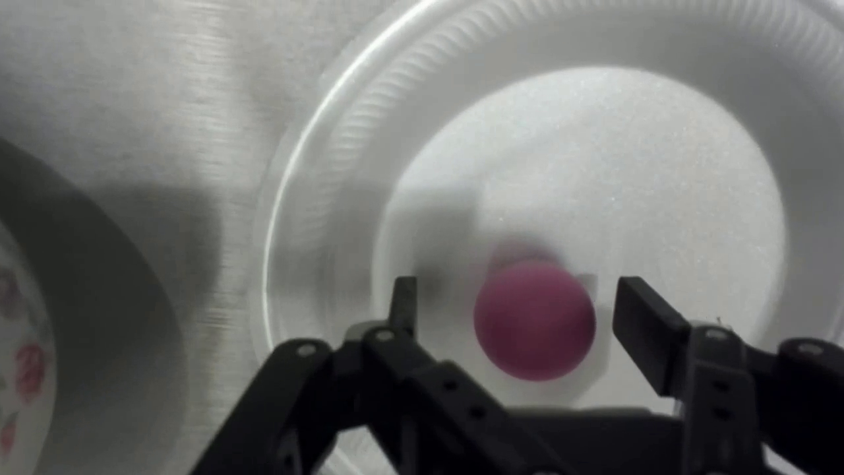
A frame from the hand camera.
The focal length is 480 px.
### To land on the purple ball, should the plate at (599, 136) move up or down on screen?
Down

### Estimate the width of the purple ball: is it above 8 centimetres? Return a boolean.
False

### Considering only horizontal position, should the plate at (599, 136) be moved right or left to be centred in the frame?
Left

